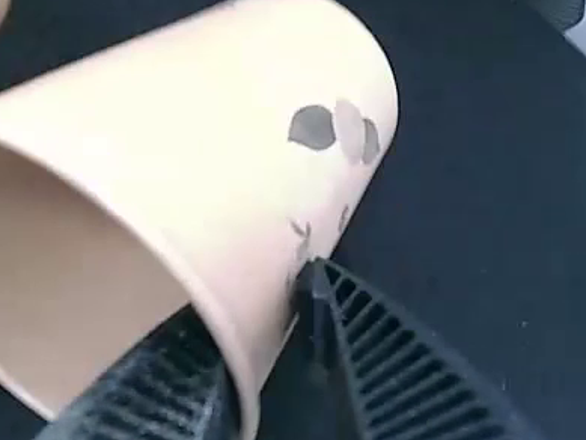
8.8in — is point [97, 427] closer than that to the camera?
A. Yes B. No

A

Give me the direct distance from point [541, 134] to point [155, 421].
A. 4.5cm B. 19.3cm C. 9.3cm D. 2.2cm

B

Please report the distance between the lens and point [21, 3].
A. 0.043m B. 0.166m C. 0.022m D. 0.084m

B

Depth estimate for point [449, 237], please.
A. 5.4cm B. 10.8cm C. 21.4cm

C

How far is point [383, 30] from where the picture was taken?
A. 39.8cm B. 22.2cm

B

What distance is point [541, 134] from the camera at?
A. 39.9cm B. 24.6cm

B

